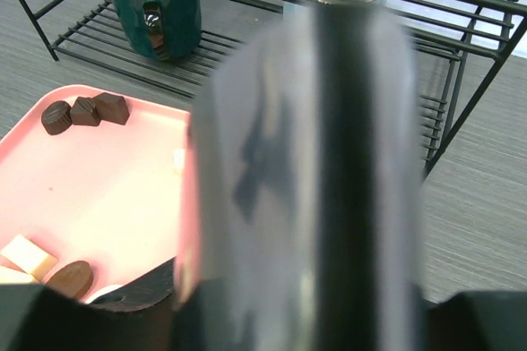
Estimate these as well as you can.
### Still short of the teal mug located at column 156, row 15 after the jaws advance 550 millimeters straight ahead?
no

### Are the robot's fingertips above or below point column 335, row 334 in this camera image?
In the camera image, the robot's fingertips are above point column 335, row 334.

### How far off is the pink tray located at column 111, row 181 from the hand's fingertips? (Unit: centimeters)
Around 22.1 centimeters to the pink tray located at column 111, row 181.

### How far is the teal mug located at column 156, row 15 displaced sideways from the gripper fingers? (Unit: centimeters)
Maybe 10.3 centimeters to the left.

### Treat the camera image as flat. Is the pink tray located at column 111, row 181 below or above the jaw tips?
The pink tray located at column 111, row 181 appears above the jaw tips in the camera image.

